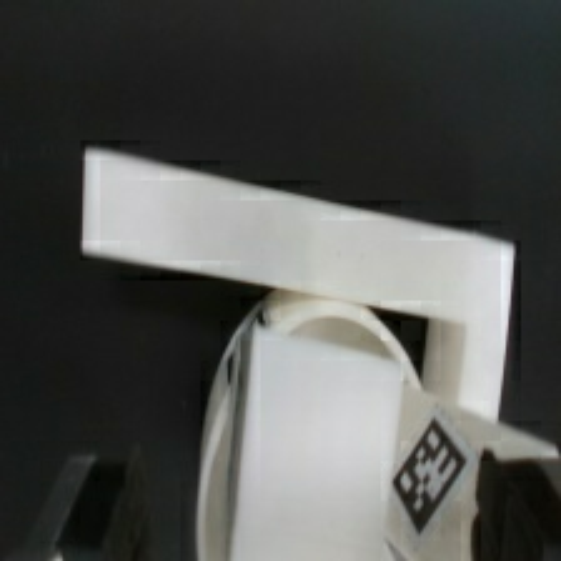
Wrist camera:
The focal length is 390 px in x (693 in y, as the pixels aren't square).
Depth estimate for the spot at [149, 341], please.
around 7.0 inches
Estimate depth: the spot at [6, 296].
around 6.5 inches
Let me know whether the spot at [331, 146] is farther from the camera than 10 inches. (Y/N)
N
